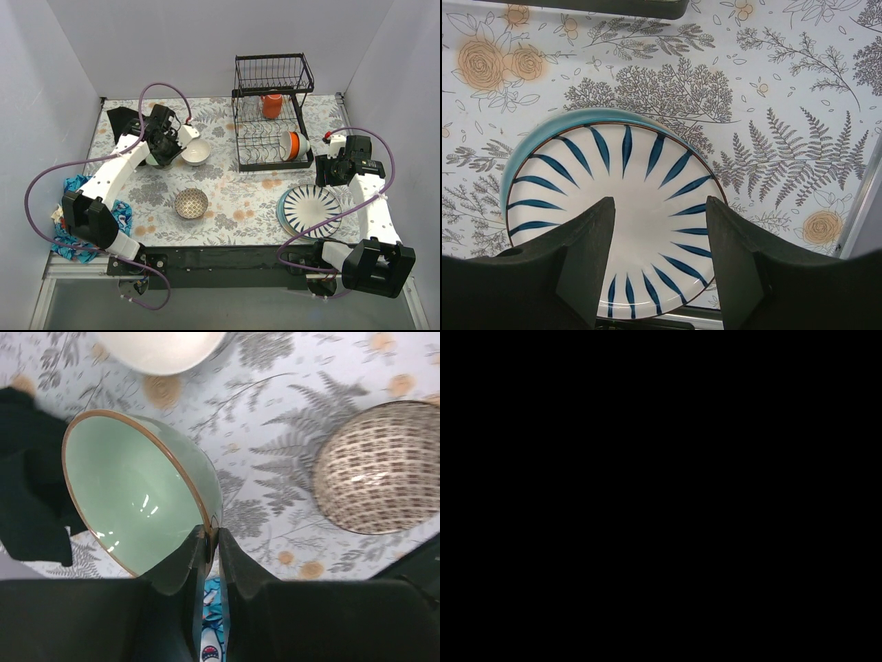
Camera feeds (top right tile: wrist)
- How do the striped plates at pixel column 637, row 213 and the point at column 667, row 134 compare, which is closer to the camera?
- the point at column 667, row 134
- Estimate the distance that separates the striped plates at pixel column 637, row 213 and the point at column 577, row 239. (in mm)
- 164 millimeters
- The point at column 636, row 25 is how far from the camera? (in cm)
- 22.5 centimeters
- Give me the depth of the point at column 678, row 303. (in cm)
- 27.0 centimeters
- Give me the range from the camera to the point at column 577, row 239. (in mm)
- 87 millimeters
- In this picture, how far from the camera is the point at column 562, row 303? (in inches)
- 2.8 inches
